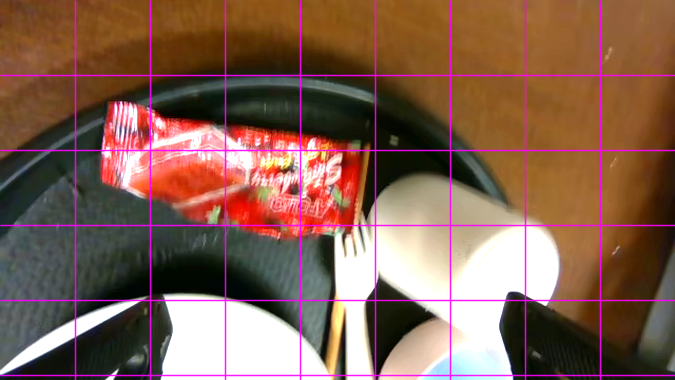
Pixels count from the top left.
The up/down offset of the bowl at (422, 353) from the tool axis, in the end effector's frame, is 0.11 metres down.
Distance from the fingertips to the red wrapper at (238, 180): 0.11 metres.
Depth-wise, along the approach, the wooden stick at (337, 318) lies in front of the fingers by 0.09 metres.
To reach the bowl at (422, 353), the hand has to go right.
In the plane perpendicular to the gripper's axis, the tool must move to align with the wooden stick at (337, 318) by 0.00 metres to the right and 0.10 metres down.
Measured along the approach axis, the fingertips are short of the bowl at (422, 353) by 0.07 metres.
